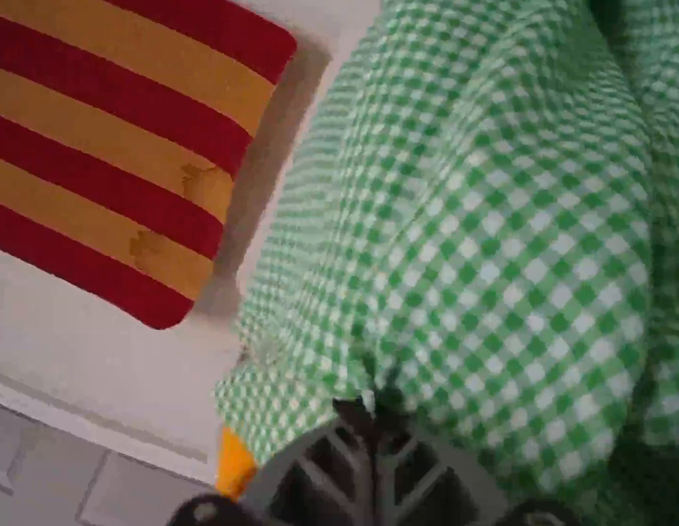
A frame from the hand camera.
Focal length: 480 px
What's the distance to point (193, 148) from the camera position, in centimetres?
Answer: 47.0 centimetres, roughly.
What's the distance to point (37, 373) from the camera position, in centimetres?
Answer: 63.2 centimetres, roughly.
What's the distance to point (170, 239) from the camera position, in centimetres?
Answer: 50.9 centimetres, roughly.
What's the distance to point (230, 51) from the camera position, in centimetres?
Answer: 42.2 centimetres, roughly.
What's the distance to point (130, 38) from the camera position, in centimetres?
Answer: 42.7 centimetres, roughly.
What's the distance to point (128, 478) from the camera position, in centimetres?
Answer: 129.7 centimetres, roughly.
